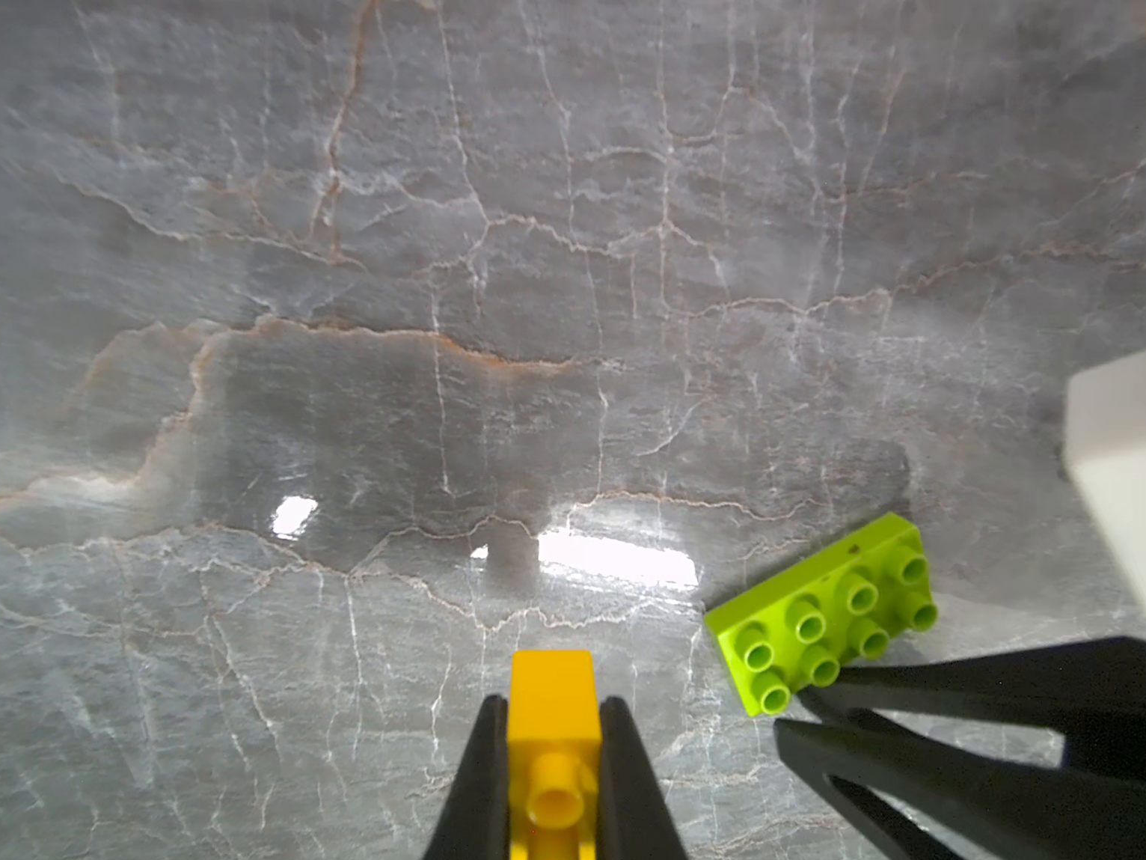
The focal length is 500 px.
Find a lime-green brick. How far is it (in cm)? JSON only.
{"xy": [826, 612], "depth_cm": 14.2}
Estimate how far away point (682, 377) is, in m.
0.126
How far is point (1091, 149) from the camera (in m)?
0.128
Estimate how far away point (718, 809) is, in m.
0.170
